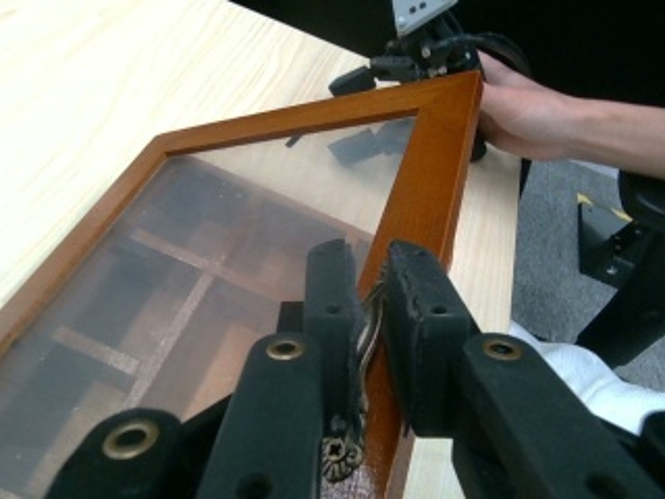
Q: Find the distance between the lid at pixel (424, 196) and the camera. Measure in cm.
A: The lid at pixel (424, 196) is at a depth of 16.5 cm.
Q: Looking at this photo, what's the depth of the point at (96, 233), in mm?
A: The point at (96, 233) is at a depth of 248 mm.
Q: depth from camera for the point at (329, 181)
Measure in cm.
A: The point at (329, 181) lies at roughly 21.7 cm from the camera.
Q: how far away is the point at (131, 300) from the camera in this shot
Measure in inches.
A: Relative to the camera, the point at (131, 300) sits at a depth of 8.4 in.
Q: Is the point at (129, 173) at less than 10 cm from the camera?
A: no
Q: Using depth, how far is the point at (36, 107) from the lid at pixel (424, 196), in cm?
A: The segment joining the point at (36, 107) and the lid at pixel (424, 196) has a length of 32.8 cm.
